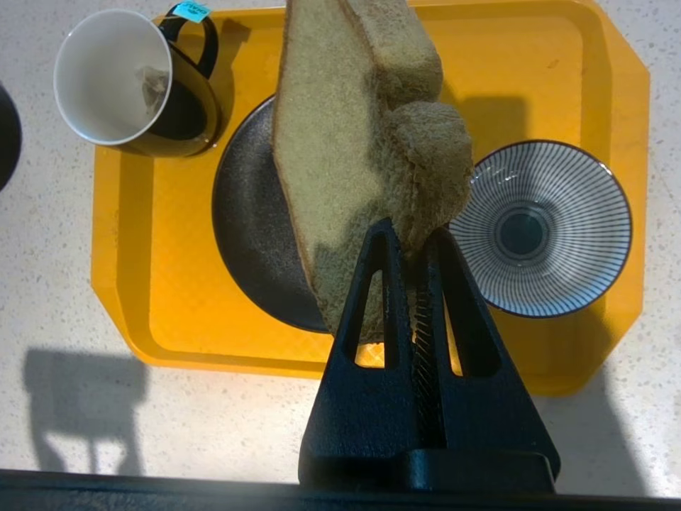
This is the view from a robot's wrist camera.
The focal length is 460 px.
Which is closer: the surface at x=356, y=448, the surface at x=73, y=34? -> The surface at x=356, y=448.
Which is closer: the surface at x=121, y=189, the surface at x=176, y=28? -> The surface at x=176, y=28.
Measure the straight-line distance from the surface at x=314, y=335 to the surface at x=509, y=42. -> Roughly 11.2 in.
